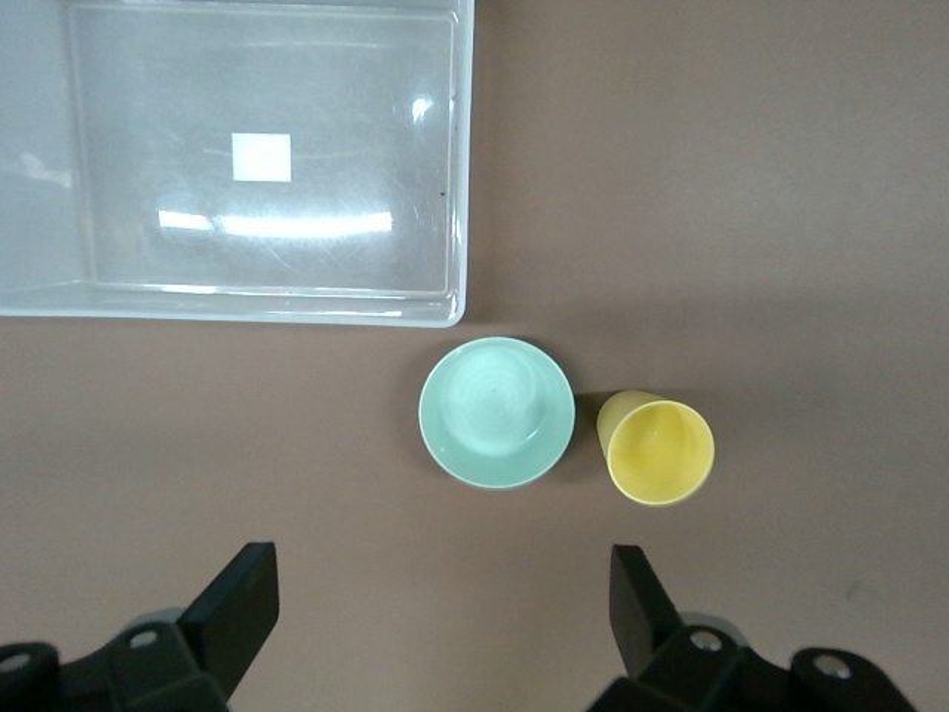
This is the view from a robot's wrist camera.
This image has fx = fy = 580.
- Seen in this image, does the gripper lie left or right of the mint-green bowl near (496, 411)?
= left
- Is it true that advancing the gripper 42 cm would make its fingertips overshoot the mint-green bowl near (496, 411)?
= yes
- Based on the image, should the gripper go right or left to steer clear of the yellow cup?
= left
